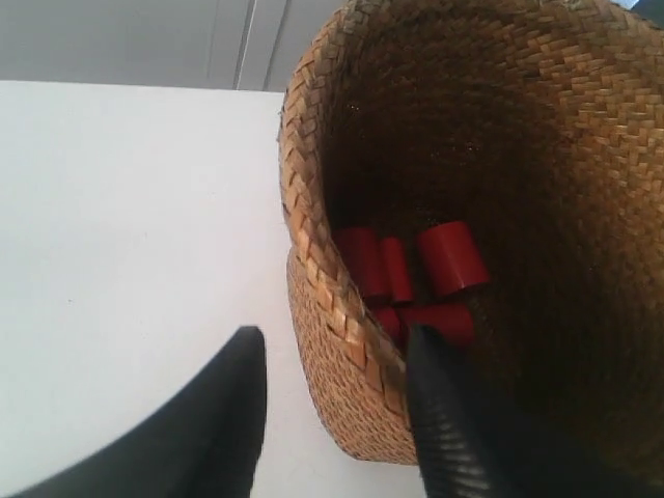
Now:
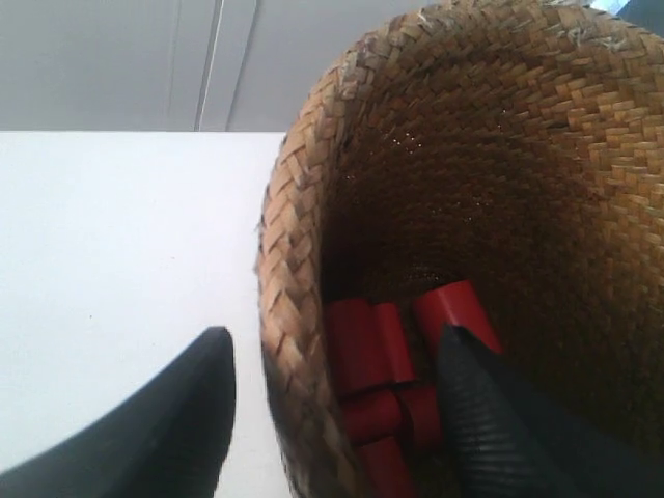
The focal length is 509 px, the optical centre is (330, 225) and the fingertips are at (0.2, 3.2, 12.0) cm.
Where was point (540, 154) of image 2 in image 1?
[518, 100]
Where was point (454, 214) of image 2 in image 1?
[450, 158]
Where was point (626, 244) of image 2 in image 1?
[592, 180]
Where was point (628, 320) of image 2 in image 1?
[594, 247]
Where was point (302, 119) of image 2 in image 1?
[313, 44]
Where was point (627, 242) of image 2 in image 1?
[593, 179]
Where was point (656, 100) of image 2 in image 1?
[610, 52]
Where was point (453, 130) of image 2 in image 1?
[443, 76]
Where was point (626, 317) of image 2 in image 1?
[593, 245]
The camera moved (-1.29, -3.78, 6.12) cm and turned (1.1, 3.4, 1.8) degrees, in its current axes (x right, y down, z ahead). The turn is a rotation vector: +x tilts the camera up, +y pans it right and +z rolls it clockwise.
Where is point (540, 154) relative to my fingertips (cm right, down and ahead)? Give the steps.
Same point in image 1: (518, 100)
Lens distortion: small
Corrected for the turn = (518, 100) rotated by (-1.1, -3.4, -1.8) degrees = (480, 107)
Disparity in x = 480 − 540 = -60 px
Pixels from centre = 480 − 330 = 150 px
Depth = (focal length × move right − pixels from centre × move ahead) / disparity = (509 × (-1.29) − 150 × 6.12) / (-60) = (-656.61 − 918) / (-60) = -1574.61 / (-60) = 26.2 cm
Right of the camera ≈ 10.7 cm
Down from the camera ≈ -3.7 cm
From the fingertips = (right, down, depth) − fingertips = (10.7, -3.7, 26.2) − (0.2, 3.2, 12.0) = (10.5, -6.9, 14.2) cm
Between the fingers? no
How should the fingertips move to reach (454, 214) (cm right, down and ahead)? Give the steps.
Same point in image 1: (450, 158)
Lens distortion: small
Corrected for the turn = (450, 158) rotated by (-1.1, -3.4, -1.8) degrees = (416, 165)
Disparity in y = 165 − 214 = -49 px
Pixels from centre = 165 − 225 = -60 px
Depth = (focal length × move down − pixels from centre × move ahead) / disparity = (509 × (-3.78) − (-60) × 6.12) / (-49) = (-1924.02 − (-367.2)) / (-49) = -1556.82 / (-49) = 31.8 cm
Right of the camera = (x − centre x) × depth / focal length = (454 − 330) × 31.8 / 509 = 7.7 cm
Down from the camera = (y − centre y) × depth / focal length = (214 − 225) × 31.8 / 509 = -0.7 cm
From the fingertips = (right, down, depth) − fingertips = (7.7, -0.7, 31.8) − (0.2, 3.2, 12.0) = (7.5, -3.9, 19.8) cm
Between the fingers? no
